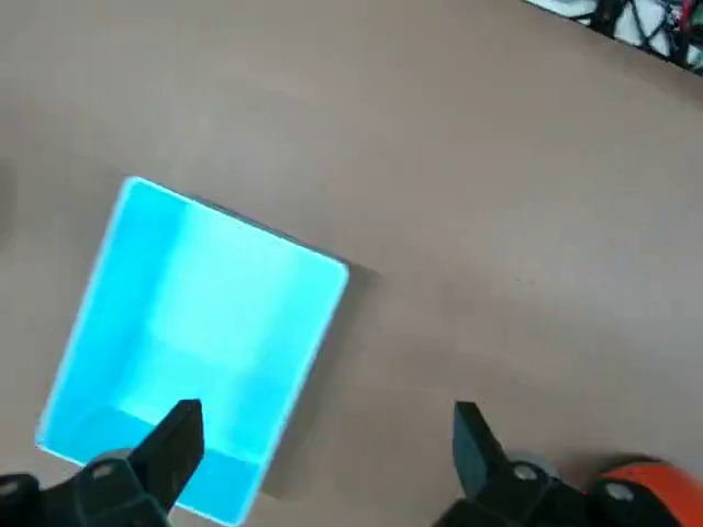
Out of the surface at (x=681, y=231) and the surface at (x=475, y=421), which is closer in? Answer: the surface at (x=475, y=421)
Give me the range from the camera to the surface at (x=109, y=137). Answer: about 52.3 centimetres
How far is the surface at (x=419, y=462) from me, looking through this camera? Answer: about 56.0 centimetres
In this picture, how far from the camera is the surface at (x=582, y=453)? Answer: about 54.9 centimetres
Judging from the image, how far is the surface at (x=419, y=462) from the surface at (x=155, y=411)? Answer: about 35.5 centimetres
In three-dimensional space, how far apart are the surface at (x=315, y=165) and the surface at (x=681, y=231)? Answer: about 44.7 centimetres
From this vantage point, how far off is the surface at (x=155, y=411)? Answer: about 56.1 centimetres
